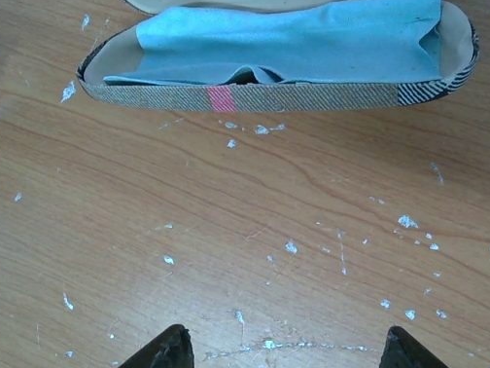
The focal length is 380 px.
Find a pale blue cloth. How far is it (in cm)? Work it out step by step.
Pixel: (374, 39)
Endpoints: (144, 55), (437, 34)
Span in pixels = √((437 − 144)² + (55 − 34)²) = 294 px
Actual span ≈ 13.1 cm
Depth = focal length × actual span / span in pixels = 380 × 13.1 / 294 = 16.9 cm
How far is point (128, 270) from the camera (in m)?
0.212
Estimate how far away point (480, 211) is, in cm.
16.8
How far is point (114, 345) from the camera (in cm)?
21.9
